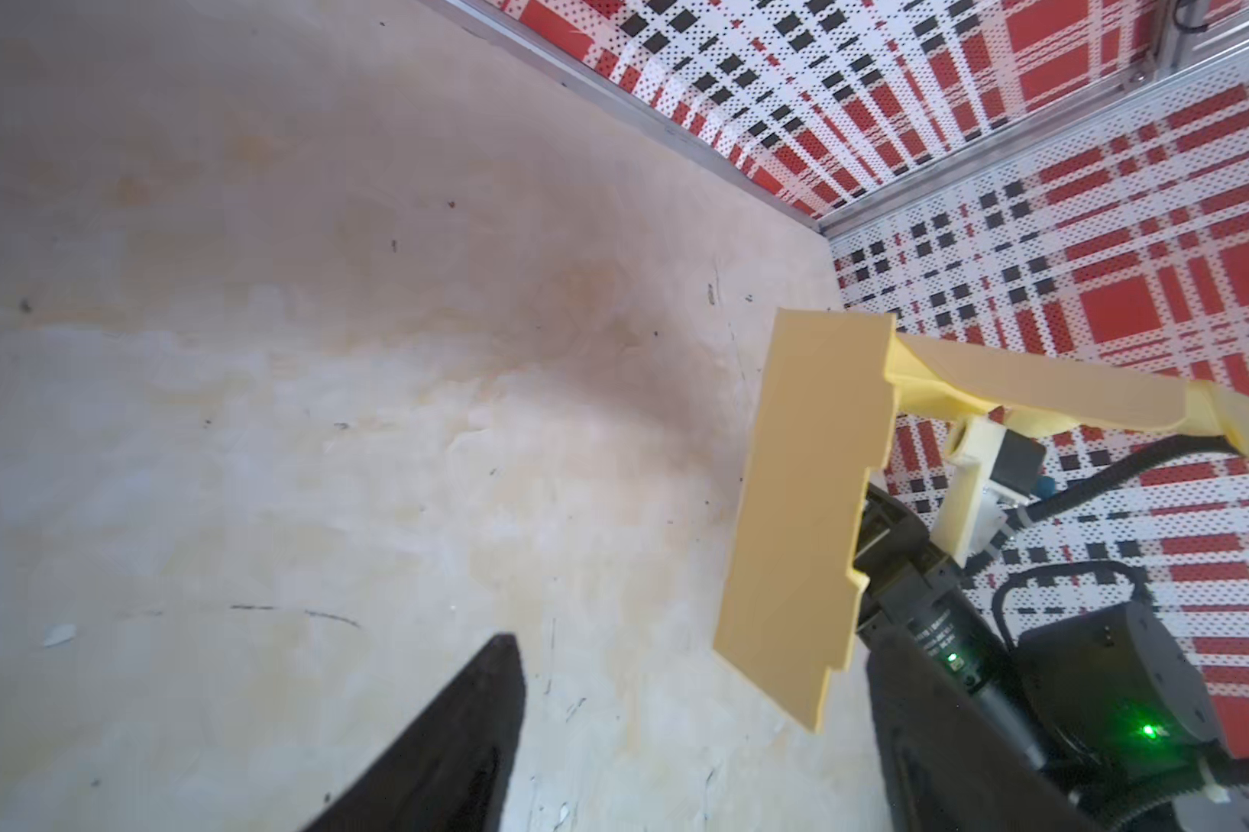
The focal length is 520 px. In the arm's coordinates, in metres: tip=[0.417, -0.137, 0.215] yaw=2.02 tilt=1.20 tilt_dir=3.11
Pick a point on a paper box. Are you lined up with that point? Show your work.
Paper box: at (796, 502)
Where the gripper would land if it went straight down: (306, 676)
Error right in the image ≈ 0.041 m
Error up in the image ≈ 0.037 m
Image right, in the arm's axes = (cos(yaw), sin(yaw)) = (cos(2.02), sin(2.02)) = (-0.434, 0.901)
Image up, in the arm's axes = (-sin(yaw), cos(yaw)) = (-0.901, -0.434)
Move = error right · image right + error up · image up = 0.041 · (-0.434, 0.901) + 0.037 · (-0.901, -0.434) = (-0.051, 0.021) m
Target = tip + move = (0.417, -0.137) + (-0.051, 0.021) = (0.366, -0.116) m
Length of the move = √((-0.051)² + 0.021²) = 0.055 m
Lined up (within 0.02 m)? 0.055 ≥ 0.02, so no
